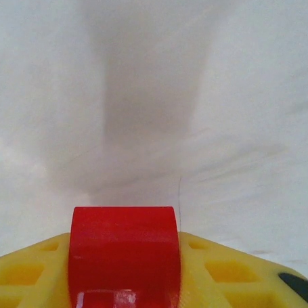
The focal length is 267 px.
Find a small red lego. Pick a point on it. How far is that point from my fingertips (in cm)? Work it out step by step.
Where the fingertips would meet: pixel (123, 246), depth: about 9.3 cm
Small red lego: pixel (124, 251), depth: about 7.4 cm
Ahead = object depth - fingertip depth = 7.4 - 9.3 = -1.9 cm
Right of the fingertips: about 0.0 cm
Down from the fingertips: about -0.6 cm
Total distance = sqrt(ahead^2 + right^2 + down^2) = sqrt((-1.9)^2 + 0.0^2 + (-0.6)^2) = 2.0 cm
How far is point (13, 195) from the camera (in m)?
0.112
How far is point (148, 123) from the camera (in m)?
0.103
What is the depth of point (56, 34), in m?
0.090
